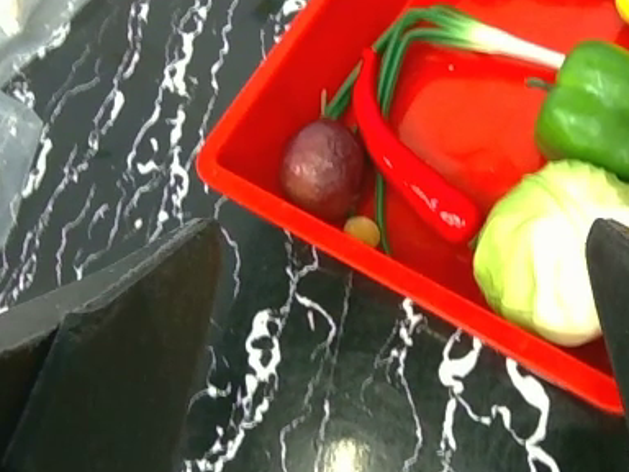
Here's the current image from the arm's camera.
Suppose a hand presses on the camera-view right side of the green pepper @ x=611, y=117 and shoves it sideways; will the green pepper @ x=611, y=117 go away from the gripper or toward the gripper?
toward the gripper
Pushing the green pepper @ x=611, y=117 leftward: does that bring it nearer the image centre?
yes
